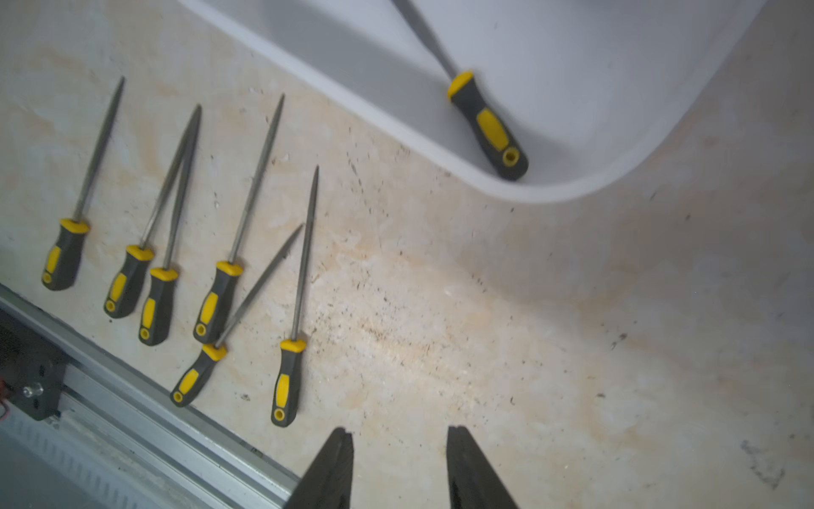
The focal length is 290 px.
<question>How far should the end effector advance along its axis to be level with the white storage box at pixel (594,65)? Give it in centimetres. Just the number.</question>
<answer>11.1</answer>
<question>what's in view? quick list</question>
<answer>files with black and yellow handles, white bin, stained tan surface, metal rail, black gripper tips</answer>
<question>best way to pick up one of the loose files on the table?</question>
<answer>Grip it across its thick handle, and avoid bumping the files lying next to it.</answer>
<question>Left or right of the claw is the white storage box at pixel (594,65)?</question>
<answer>right</answer>
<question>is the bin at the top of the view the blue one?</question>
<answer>No, the bin at the top is white.</answer>
